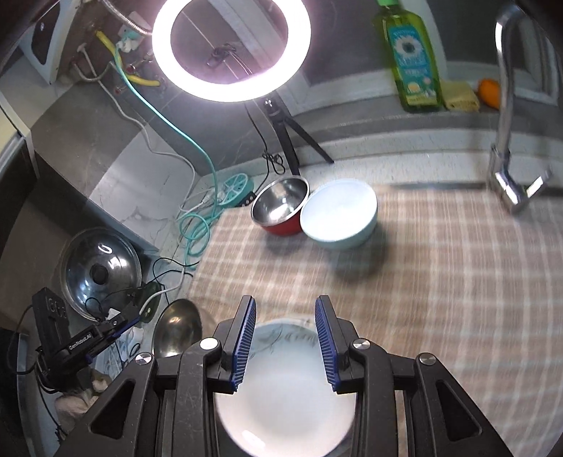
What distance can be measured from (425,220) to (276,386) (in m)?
0.31

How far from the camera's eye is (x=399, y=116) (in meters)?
0.36

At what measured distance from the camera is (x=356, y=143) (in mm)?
438

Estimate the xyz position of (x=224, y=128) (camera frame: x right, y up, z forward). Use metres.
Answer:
(-0.148, 0.261, 0.527)

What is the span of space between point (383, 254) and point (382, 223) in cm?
5.3

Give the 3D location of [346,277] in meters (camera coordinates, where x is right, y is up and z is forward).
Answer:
(0.089, -0.067, 0.291)

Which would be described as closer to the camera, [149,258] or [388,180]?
[388,180]

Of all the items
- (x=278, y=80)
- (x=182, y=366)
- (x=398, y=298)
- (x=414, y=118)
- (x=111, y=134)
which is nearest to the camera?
(x=182, y=366)

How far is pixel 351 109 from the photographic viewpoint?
44.7 cm

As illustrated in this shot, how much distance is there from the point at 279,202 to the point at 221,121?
28.2cm

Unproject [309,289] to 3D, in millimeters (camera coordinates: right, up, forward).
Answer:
(40, -87, 311)

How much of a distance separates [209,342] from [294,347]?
0.653ft

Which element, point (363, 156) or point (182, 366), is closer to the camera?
point (182, 366)

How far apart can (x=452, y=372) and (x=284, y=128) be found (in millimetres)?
469

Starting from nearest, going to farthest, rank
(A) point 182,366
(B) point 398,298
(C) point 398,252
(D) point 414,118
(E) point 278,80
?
(A) point 182,366
(B) point 398,298
(C) point 398,252
(E) point 278,80
(D) point 414,118

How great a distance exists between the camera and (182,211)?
66.8cm

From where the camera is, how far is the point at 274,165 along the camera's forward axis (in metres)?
0.57

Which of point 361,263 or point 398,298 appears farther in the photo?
point 361,263

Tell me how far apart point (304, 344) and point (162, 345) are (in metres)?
0.26

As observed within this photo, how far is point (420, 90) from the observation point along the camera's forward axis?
0.939 ft

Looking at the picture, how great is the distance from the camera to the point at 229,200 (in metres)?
0.57

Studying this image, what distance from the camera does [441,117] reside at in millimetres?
310

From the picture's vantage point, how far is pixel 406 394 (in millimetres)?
57
